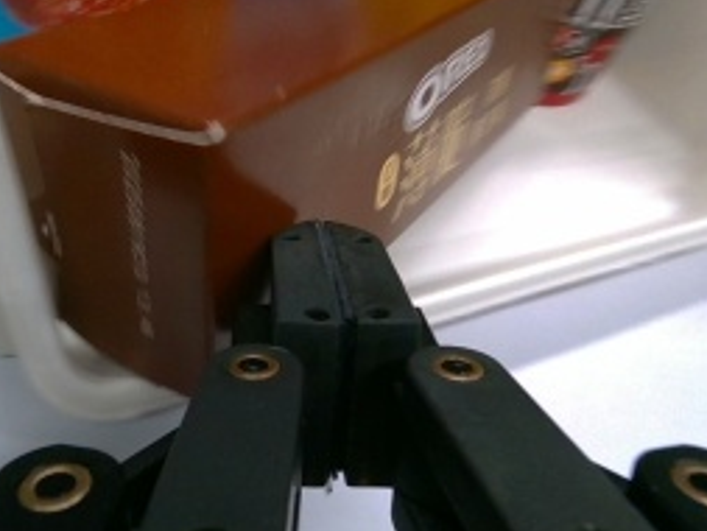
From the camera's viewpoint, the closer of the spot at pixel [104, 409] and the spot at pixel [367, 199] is the spot at pixel [104, 409].
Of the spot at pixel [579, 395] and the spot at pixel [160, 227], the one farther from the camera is the spot at pixel [579, 395].
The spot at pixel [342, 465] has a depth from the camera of 89mm.
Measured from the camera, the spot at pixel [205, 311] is 93mm away.
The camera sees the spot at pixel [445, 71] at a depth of 145mm.
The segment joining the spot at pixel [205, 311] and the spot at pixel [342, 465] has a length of 31mm.
